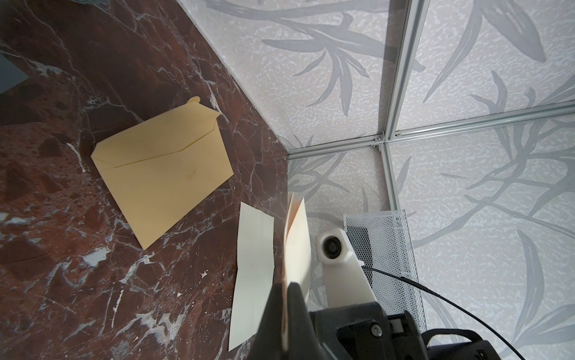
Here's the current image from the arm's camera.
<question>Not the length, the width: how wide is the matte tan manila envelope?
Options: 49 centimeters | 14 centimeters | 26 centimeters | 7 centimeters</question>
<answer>14 centimeters</answer>
